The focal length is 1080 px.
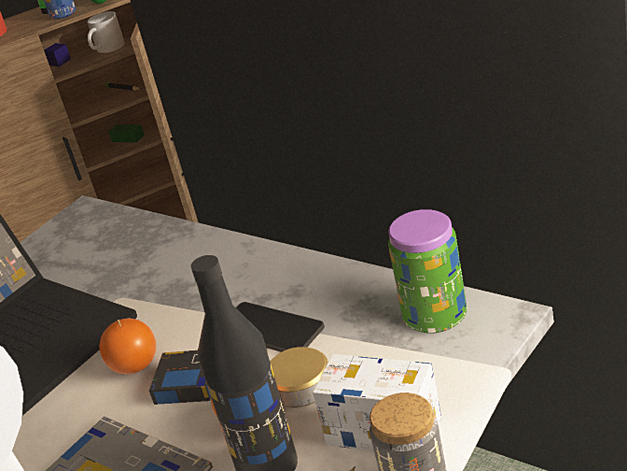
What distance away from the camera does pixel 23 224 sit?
2.838m

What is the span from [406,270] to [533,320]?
0.185 m

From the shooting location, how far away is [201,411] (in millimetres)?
1401

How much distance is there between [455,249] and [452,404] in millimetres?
201

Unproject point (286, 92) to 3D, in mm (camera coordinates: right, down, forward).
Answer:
(-47, -249, 1885)

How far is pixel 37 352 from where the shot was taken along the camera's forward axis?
5.125 ft

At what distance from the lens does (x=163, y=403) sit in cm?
142.7

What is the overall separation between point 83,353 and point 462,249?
0.679m

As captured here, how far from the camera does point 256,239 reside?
1.722 meters

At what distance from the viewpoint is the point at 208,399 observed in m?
1.413

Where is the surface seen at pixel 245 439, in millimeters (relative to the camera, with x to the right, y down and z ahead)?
(-77, 232, 1224)

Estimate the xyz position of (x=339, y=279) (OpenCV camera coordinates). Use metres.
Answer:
(0.038, 0.065, 1.586)

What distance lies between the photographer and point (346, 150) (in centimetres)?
187.9

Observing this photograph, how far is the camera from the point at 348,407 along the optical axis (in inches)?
49.27

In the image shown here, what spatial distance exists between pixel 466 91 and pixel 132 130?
146.8 centimetres

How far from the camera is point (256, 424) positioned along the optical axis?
1213 mm

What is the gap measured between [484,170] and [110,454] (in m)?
0.749
